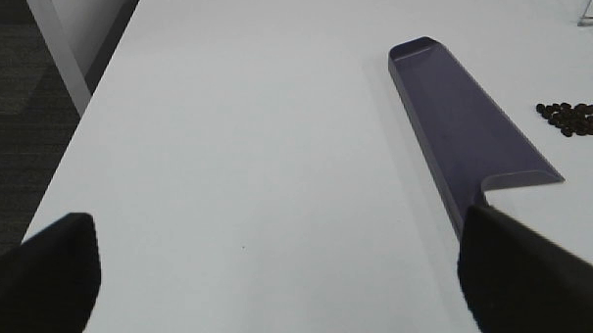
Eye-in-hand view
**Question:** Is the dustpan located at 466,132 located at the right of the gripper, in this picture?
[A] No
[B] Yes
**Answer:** [B] Yes

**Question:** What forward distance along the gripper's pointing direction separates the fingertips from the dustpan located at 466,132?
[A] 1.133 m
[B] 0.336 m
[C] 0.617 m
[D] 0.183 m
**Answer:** [B] 0.336 m

